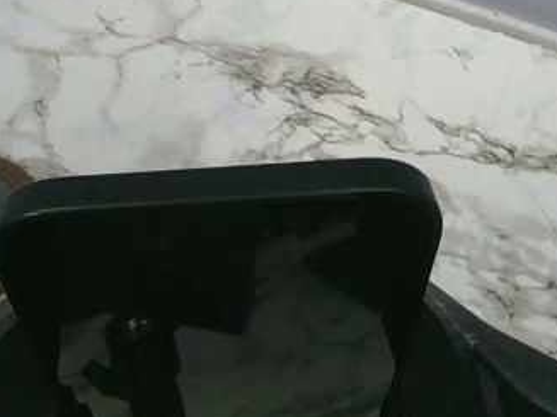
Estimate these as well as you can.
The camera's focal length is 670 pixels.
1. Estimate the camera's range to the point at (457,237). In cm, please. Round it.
38 cm.
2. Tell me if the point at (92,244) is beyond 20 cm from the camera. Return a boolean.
False
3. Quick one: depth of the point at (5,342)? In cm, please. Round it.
11 cm.
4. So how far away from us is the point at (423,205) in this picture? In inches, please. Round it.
4 in.
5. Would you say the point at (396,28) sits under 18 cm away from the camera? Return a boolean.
False
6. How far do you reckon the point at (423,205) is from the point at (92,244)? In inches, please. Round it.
2 in.
